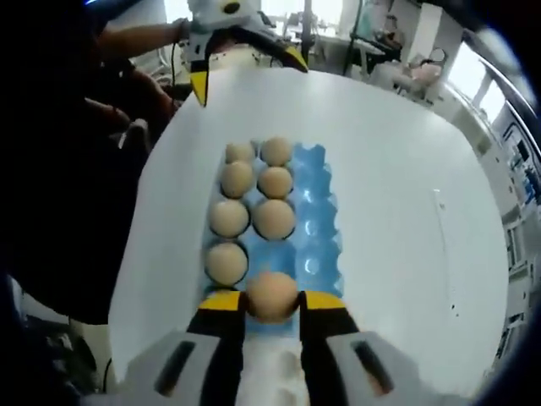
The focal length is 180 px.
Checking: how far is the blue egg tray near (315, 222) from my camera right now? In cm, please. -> 19.9 cm
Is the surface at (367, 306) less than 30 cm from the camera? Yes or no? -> yes
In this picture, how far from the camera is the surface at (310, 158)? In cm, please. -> 24.7 cm
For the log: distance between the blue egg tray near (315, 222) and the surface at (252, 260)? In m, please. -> 0.084 m
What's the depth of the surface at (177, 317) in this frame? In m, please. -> 0.162 m
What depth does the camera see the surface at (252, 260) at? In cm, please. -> 16.9 cm
